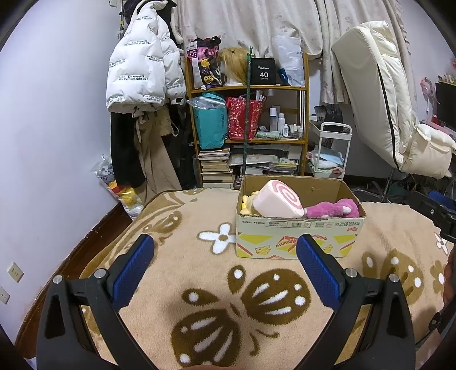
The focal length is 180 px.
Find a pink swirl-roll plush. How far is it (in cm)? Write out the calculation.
Pixel: (278, 203)
Opposite edges: (260, 189), (294, 218)
Span in the image = √((294 − 260)² + (218 − 189)²) = 45 px
Physical span ≈ 7.0 cm
Depth = focal length × physical span / span in the image = 180 × 7.0 / 45 = 28.0 cm
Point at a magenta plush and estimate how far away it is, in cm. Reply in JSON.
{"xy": [333, 209], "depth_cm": 27.6}
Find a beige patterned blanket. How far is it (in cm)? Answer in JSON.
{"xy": [199, 285], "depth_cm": 27.4}
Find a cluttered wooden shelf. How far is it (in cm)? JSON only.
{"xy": [248, 137], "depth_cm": 99.4}
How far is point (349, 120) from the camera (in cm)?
101.2
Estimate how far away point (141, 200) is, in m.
1.057
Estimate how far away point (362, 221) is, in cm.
23.7
